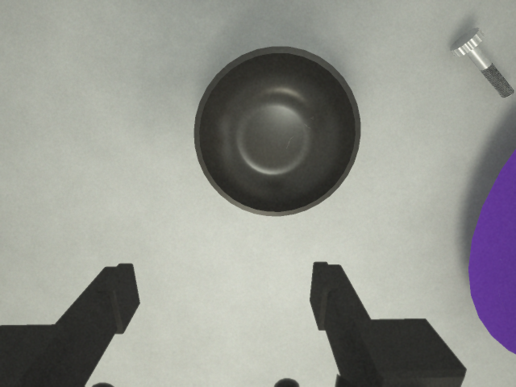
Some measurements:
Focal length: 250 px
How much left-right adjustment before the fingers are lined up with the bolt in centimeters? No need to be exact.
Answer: right 14
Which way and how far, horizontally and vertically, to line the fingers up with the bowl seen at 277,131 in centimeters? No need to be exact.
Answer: right 3, up 5
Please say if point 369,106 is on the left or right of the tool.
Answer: right
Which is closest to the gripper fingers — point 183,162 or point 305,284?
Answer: point 183,162
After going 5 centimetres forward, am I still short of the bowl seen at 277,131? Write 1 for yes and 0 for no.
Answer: 1
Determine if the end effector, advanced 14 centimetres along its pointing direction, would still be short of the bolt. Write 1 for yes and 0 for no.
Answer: 0
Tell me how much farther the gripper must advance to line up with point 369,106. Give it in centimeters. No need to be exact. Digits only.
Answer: 8
